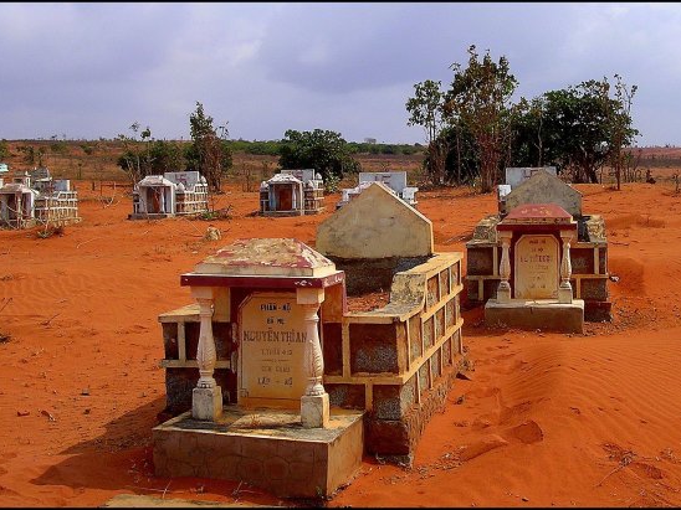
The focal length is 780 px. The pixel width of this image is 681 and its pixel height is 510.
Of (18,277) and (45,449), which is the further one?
(18,277)

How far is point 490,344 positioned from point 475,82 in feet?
89.7

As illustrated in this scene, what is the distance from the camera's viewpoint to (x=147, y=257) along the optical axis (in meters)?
20.5

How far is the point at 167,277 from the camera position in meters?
18.0

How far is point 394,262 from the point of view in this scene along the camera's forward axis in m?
11.0

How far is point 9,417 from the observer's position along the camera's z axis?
30.5 ft

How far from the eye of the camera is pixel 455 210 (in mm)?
29557

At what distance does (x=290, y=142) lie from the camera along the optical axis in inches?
2118

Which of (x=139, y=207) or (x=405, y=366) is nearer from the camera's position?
(x=405, y=366)

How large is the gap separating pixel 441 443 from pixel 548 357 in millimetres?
3218

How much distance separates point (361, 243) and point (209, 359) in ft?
14.3

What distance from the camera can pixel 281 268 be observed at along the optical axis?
22.6 ft

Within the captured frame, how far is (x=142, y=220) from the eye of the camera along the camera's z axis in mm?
32566

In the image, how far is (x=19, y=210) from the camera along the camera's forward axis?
30.4 metres

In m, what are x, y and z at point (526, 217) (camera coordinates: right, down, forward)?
(3.17, -0.64, 13.41)

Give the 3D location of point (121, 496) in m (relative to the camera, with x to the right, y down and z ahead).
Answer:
(-1.68, 1.85, 5.95)

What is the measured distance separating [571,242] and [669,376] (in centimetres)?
485

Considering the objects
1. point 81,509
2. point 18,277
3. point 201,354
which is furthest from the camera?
point 18,277

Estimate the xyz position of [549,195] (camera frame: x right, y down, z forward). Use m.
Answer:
(4.31, -1.23, 16.19)

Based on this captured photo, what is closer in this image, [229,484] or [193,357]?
[229,484]

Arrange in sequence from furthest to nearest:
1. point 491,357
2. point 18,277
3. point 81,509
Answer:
point 18,277 > point 491,357 > point 81,509

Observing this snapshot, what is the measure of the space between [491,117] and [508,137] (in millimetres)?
3670

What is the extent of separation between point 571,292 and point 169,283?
342 inches
